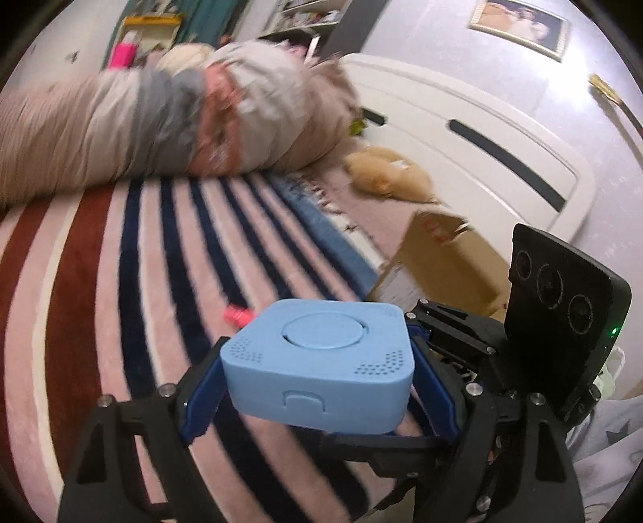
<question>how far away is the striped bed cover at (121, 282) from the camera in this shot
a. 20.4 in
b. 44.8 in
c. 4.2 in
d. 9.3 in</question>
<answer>d</answer>
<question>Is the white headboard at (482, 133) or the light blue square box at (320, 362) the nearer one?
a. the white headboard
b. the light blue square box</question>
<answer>b</answer>
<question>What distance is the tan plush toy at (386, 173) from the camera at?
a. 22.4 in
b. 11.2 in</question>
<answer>a</answer>
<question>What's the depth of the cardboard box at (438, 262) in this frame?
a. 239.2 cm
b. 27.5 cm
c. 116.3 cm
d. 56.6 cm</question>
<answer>b</answer>
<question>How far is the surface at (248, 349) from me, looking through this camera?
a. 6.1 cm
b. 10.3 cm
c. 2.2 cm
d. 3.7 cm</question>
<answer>b</answer>
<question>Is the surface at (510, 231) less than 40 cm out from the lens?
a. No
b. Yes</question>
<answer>a</answer>
